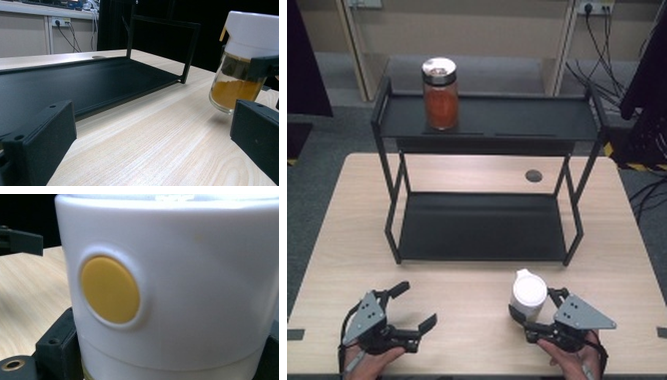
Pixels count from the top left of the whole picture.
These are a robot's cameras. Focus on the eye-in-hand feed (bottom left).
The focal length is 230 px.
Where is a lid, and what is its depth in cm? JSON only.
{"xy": [180, 281], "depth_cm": 4.9}
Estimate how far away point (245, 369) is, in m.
0.07
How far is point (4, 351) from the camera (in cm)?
24.9
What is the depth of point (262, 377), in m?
0.08
